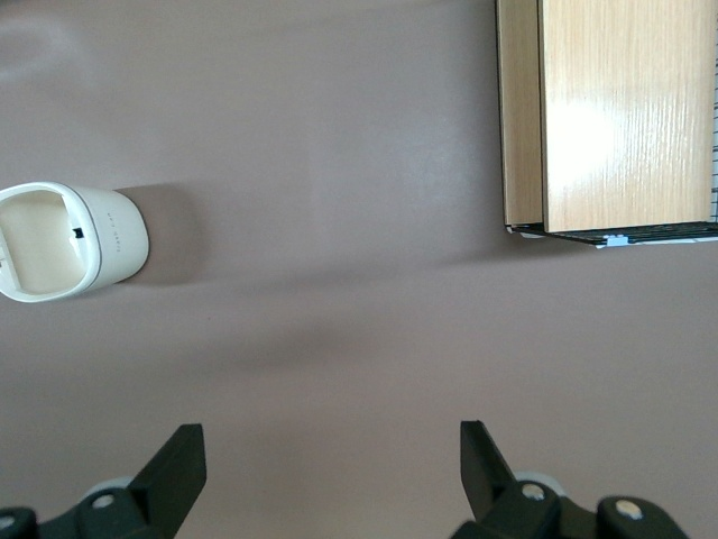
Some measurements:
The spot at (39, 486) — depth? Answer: 66.3 cm
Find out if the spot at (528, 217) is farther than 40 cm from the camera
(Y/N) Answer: Y
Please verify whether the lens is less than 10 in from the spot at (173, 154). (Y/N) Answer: N
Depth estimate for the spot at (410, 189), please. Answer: 58.1 cm
